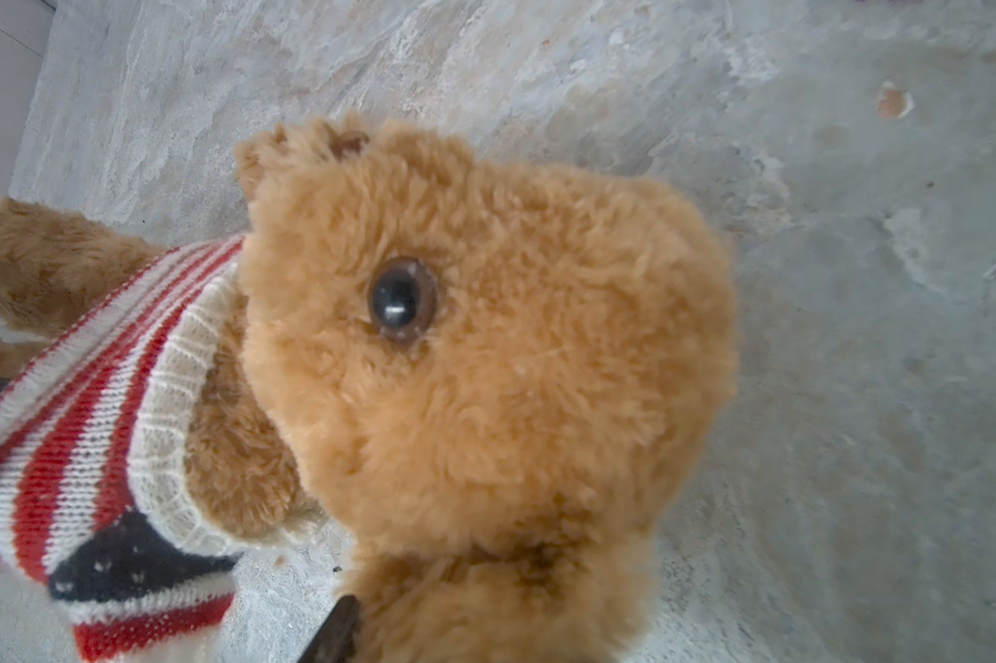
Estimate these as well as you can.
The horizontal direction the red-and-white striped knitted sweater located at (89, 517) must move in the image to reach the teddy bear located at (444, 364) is right.
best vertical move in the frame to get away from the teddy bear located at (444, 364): down
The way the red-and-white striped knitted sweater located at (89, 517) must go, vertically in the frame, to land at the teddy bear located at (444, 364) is up.
